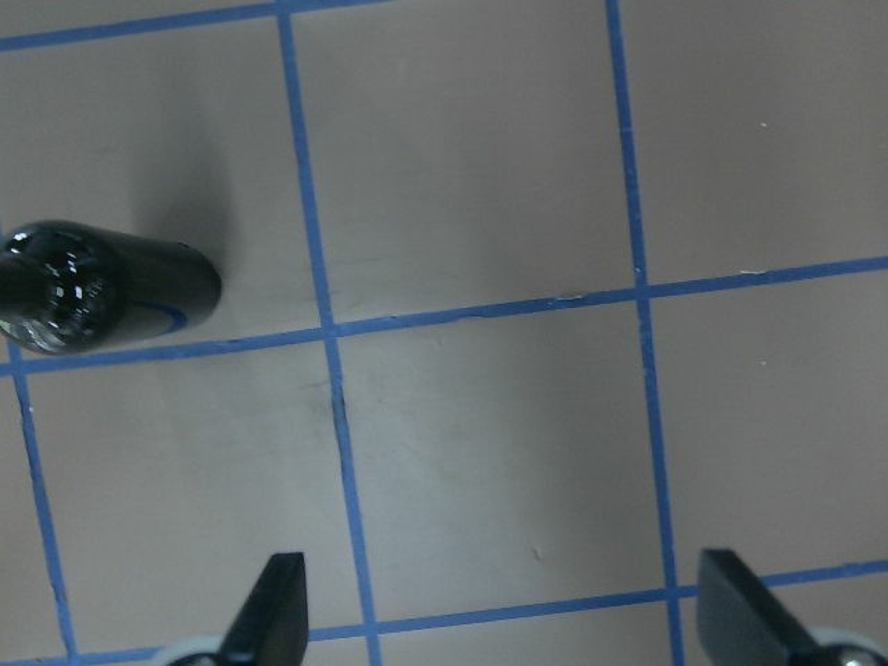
how far should the hand go to the side and up or down to be in front of the bottle located at (85, 287)
Give it in cm. Just the number. Count left and up as positive.

(19.6, 6.4)

From the tips of the fingers, how far forward along the approach axis is the bottle located at (85, 287) (cm)? Just the number.

17.2

